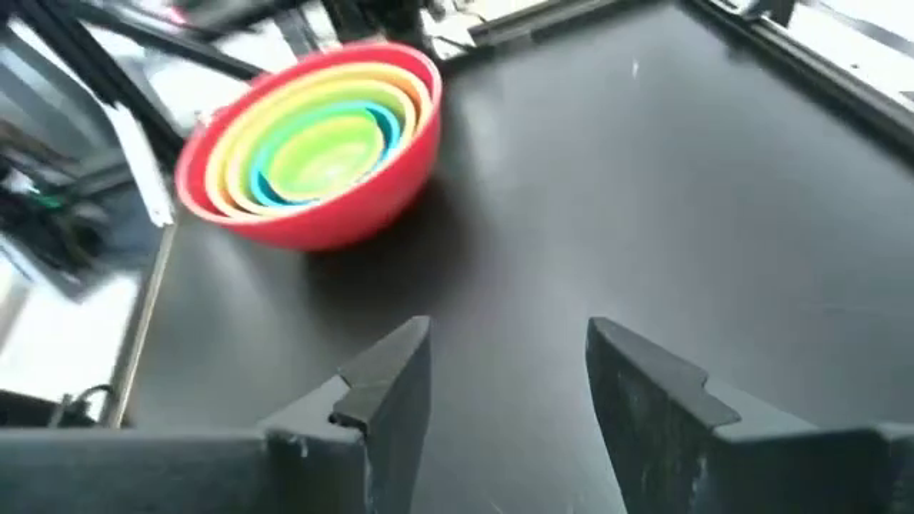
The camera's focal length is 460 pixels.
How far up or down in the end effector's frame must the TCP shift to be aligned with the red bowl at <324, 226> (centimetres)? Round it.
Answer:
Move 6 centimetres down.
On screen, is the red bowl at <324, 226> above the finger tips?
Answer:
Yes.
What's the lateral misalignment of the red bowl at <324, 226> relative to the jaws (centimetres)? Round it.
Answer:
About 13 centimetres to the left, I think.
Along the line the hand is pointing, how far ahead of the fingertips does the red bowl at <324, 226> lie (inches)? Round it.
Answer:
Looks like 12 inches.
